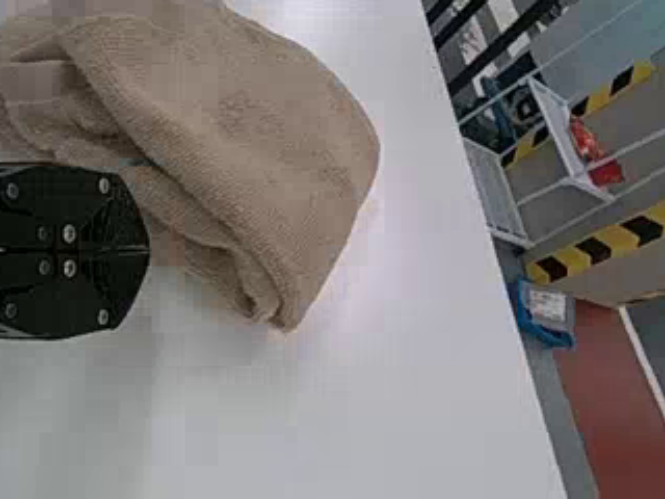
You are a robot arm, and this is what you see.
[INFO] the surface at column 318, row 406 camera depth (centimetres): 25.3
[INFO] the surface at column 333, row 327 depth value (centimetres): 28.5
[INFO] the surface at column 210, row 290 or the surface at column 584, row 429 nearer camera: surface at column 210, row 290
[INFO] the surface at column 479, row 171 distance from viewpoint (centimetres): 222.1
[INFO] direct distance the surface at column 210, row 290–the surface at column 639, row 331 (centimetres): 309.7
